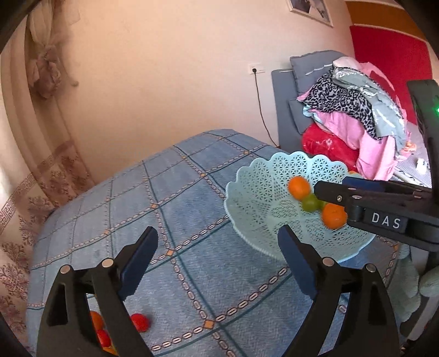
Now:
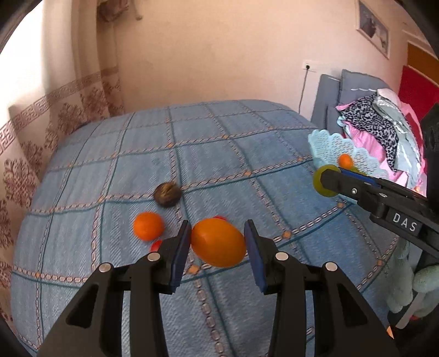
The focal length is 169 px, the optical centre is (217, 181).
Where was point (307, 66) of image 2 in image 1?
[254, 70]
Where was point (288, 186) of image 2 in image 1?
[215, 258]
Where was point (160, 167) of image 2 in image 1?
[99, 260]
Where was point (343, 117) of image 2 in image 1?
[308, 106]
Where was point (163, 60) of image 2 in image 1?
[109, 119]
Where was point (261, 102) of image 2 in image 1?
[201, 137]
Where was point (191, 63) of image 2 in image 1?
[136, 113]
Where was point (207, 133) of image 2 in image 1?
[137, 207]
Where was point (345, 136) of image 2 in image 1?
[316, 125]
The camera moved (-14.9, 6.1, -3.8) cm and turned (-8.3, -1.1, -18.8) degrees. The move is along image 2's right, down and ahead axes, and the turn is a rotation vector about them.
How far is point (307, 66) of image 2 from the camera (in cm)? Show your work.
In image 1: (254, 70)
Lens distortion: too large to triangulate
Depth by eye ≈ 108.5 cm
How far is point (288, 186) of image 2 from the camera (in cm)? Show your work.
In image 1: (215, 258)
Lens distortion: too large to triangulate
Depth by eye ≈ 27.0 cm
